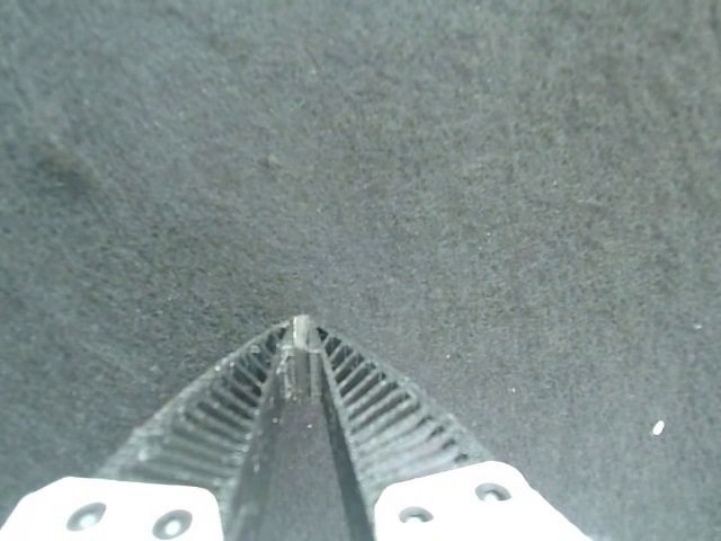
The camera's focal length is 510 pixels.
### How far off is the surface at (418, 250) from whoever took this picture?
169 millimetres

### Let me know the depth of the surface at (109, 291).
149 millimetres

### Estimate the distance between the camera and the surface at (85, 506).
70 millimetres

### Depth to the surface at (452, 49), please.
166 millimetres

